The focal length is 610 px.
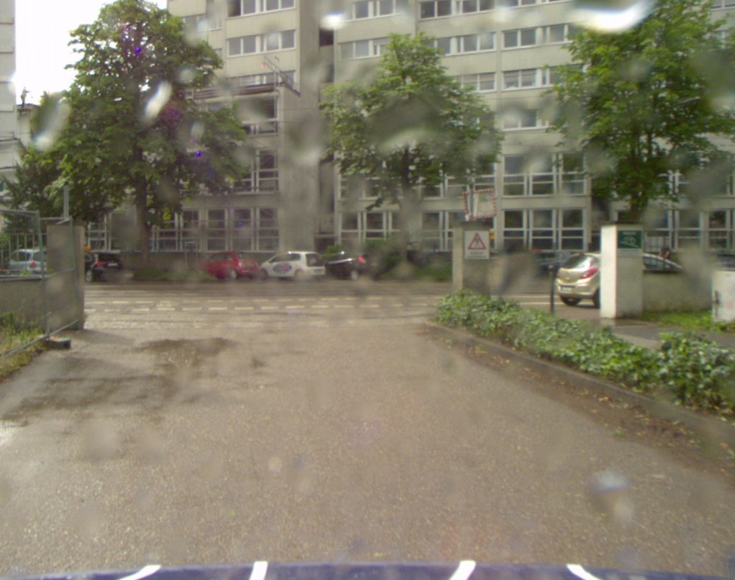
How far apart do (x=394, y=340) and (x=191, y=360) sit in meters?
3.46

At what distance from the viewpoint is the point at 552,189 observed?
43.5 metres

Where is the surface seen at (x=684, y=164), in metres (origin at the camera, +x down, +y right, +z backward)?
(-6.89, 16.68, -36.49)

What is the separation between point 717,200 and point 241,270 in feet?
114

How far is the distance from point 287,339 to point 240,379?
10.1ft

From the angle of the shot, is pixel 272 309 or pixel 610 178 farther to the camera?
pixel 610 178

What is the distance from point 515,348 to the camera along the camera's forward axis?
820 centimetres

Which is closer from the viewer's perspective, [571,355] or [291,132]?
[571,355]

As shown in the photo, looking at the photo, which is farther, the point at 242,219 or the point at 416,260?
the point at 242,219

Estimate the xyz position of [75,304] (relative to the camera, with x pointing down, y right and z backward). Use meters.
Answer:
(0.27, -5.12, -10.00)

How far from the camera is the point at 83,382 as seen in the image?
23.1 ft

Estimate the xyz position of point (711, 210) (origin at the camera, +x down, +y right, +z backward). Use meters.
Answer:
(-5.44, 22.12, -45.09)

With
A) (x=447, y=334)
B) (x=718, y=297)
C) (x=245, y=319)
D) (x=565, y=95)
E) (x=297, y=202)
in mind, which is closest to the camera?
(x=447, y=334)

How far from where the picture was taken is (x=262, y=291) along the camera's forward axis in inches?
893

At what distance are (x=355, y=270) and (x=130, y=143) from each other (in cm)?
1234

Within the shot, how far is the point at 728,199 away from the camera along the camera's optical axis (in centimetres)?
4642

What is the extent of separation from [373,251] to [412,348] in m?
28.7

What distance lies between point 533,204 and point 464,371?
3749cm

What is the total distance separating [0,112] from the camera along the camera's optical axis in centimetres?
929

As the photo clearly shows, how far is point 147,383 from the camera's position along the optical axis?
23.2 feet

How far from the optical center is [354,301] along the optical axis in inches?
739

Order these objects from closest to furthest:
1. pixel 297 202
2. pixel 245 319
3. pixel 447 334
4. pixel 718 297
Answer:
pixel 447 334 < pixel 718 297 < pixel 245 319 < pixel 297 202

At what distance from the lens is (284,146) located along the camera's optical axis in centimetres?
3822
